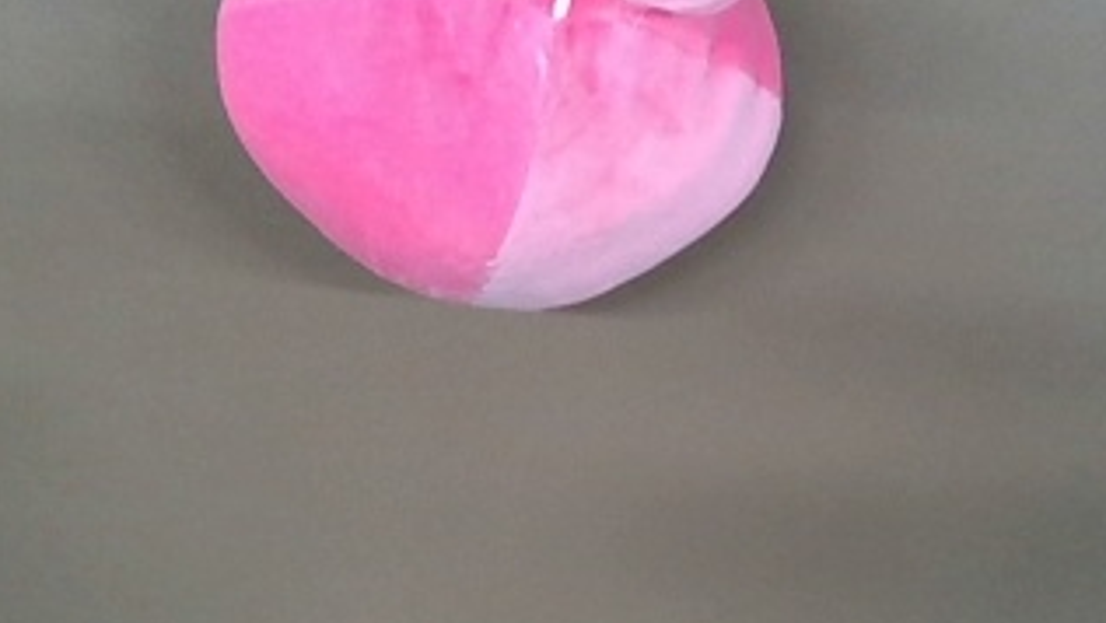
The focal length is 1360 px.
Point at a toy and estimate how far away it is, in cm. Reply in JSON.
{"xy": [495, 43], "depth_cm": 37.3}
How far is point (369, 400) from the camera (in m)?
0.55
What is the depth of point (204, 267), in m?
0.53
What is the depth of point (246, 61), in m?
0.42
